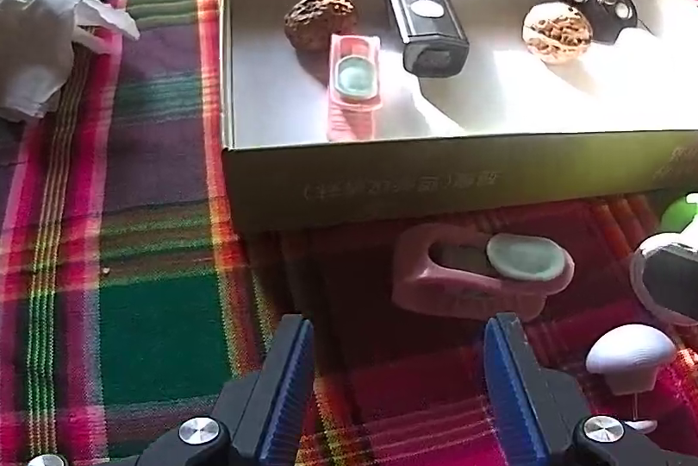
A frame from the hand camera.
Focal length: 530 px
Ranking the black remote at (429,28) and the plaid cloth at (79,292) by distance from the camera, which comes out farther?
the black remote
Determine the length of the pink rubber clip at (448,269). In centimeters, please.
around 4.8 cm
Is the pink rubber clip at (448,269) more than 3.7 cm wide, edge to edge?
no
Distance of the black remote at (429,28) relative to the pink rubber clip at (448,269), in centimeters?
around 10.6 cm
